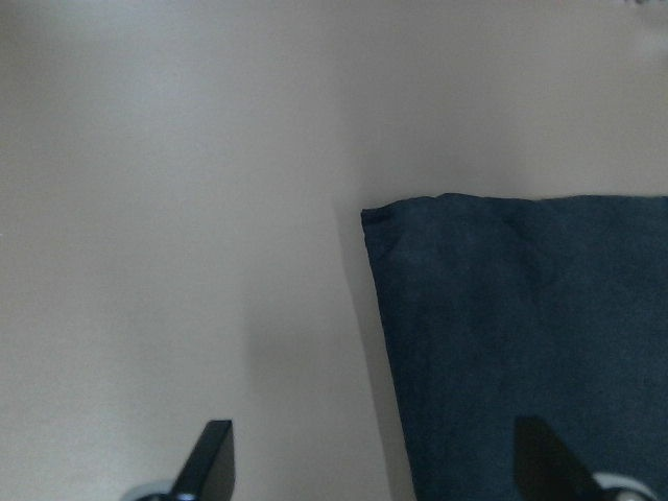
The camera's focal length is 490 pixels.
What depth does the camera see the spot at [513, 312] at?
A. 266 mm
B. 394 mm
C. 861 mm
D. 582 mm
A.
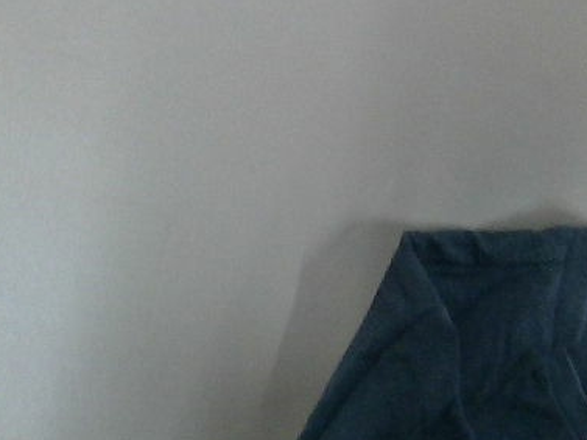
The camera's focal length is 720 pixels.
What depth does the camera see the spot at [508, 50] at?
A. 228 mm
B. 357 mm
B.
